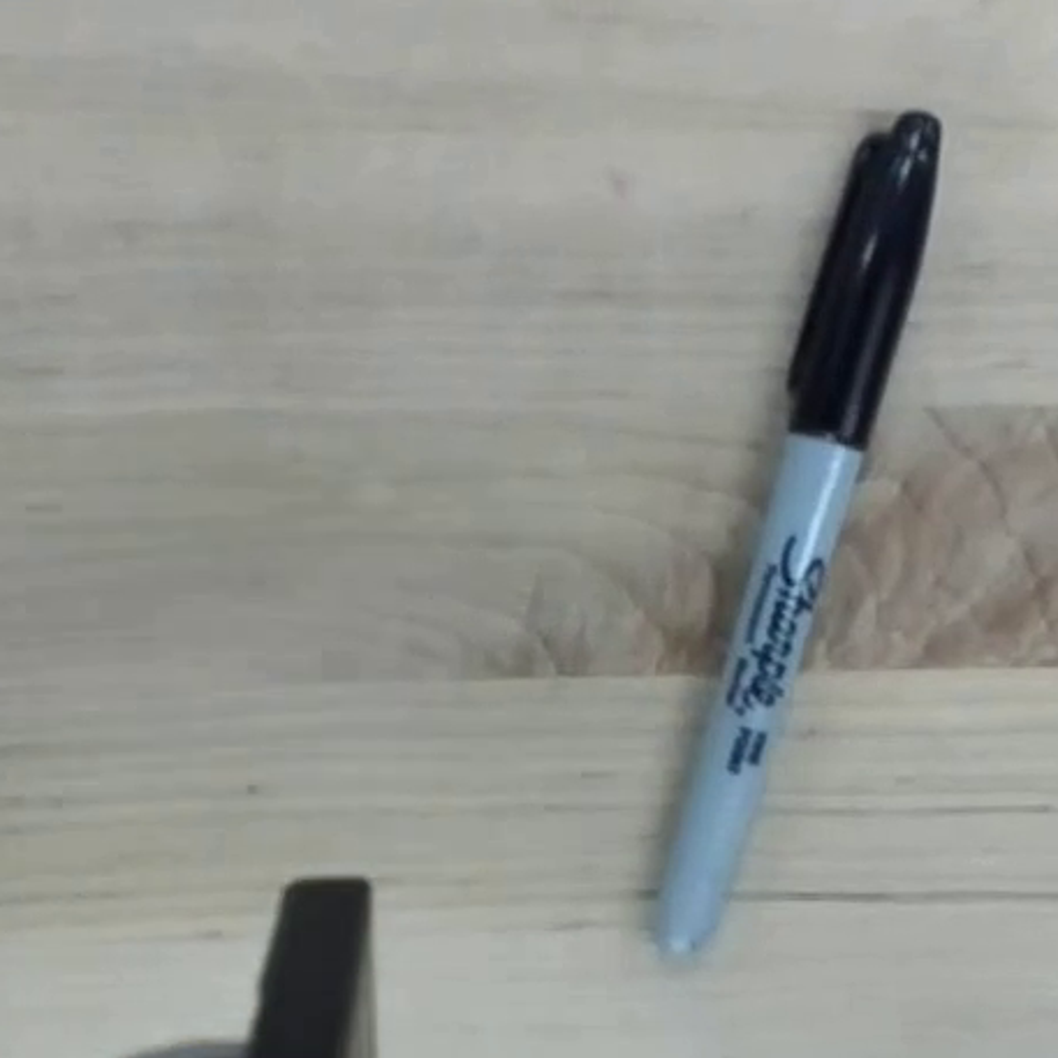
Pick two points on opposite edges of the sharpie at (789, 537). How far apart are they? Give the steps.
Actual size ≈ 13.7 cm
Edge pixels: (667, 955), (915, 111)
Apparent size = √((915 - 667)² + (955 - 111)²) = 880 px
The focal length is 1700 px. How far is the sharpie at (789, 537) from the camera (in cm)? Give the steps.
Distance from the camera = focal length · actual size / apparent size = 1700 · 13.7 / 880 = 26.5 cm
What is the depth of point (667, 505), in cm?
27.3
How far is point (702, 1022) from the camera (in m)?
0.289
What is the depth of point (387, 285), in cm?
26.5
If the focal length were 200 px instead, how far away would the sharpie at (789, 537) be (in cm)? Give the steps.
Distance from the camera = focal length · actual size / apparent size = 200 · 13.7 / 880 = 3.1 cm
